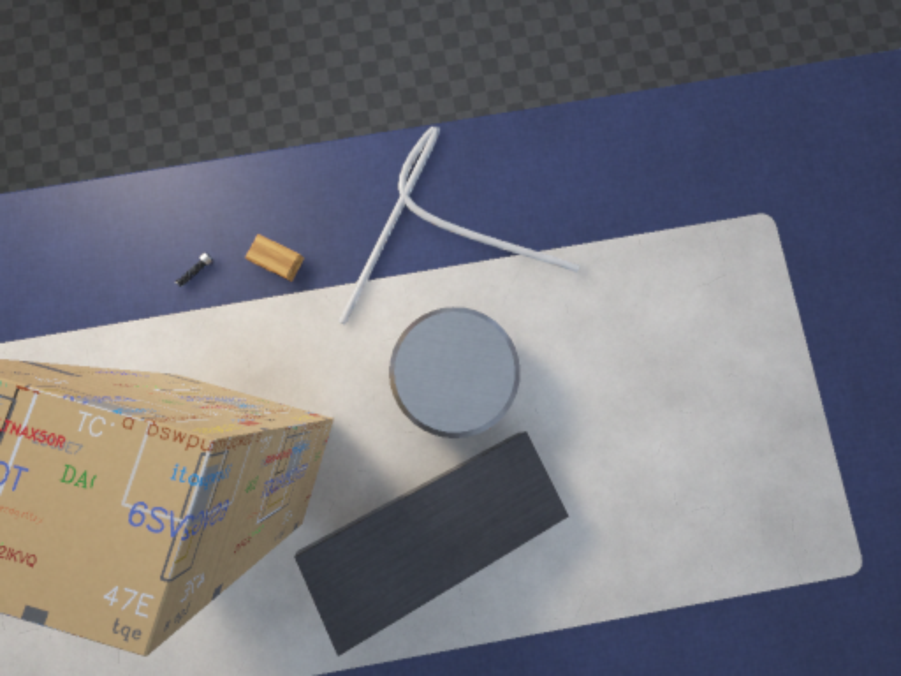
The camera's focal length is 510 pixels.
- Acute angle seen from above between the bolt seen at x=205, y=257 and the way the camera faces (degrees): 47
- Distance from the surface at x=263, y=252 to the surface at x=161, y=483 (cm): 21.7
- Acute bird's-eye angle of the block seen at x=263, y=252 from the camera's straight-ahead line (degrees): 64
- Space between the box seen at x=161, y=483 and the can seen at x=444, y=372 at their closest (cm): 4.7
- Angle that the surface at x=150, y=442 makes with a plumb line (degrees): 90
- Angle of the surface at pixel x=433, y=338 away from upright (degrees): 90
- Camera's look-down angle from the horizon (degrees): 83
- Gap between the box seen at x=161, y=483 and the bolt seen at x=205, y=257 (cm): 6.2
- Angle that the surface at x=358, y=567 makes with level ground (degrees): 12
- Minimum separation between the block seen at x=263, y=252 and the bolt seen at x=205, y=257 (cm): 2.5
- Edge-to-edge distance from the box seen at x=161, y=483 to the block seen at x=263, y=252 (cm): 8.5
